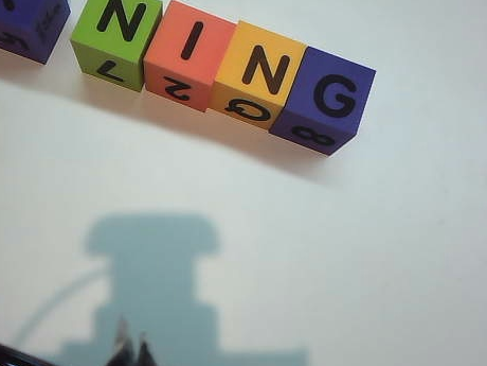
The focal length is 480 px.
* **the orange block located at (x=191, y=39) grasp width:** 49 millimeters
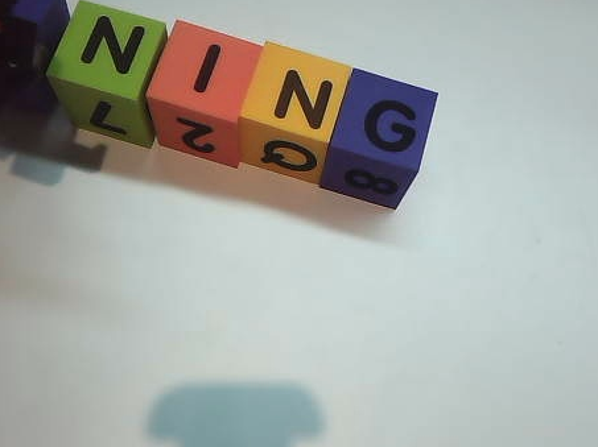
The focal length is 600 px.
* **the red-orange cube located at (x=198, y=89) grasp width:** 50 millimeters
